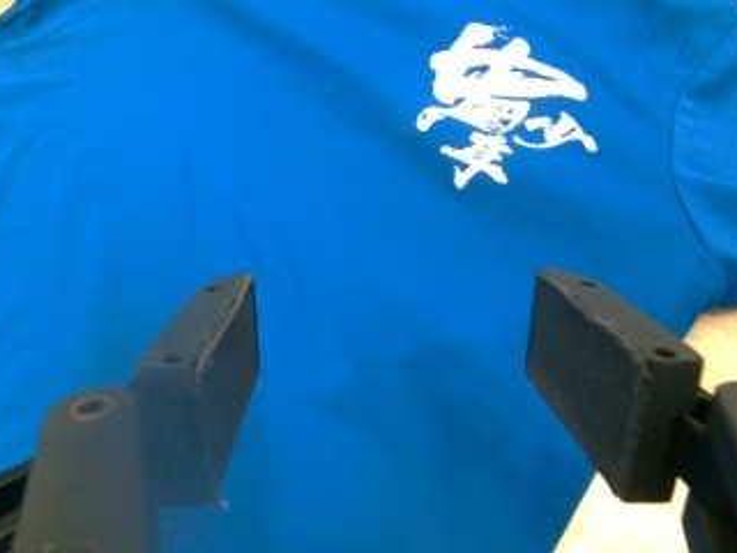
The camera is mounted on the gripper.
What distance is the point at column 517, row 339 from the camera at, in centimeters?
Looks like 15.8 centimeters.
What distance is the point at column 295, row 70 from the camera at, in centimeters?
Looks like 22.4 centimeters.
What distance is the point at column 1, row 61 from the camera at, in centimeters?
Looks like 24.3 centimeters.
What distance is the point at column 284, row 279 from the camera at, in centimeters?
Looks like 17.3 centimeters.
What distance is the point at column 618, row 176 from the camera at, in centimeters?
Looks like 18.5 centimeters.
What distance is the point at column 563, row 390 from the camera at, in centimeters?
Looks like 9.0 centimeters.
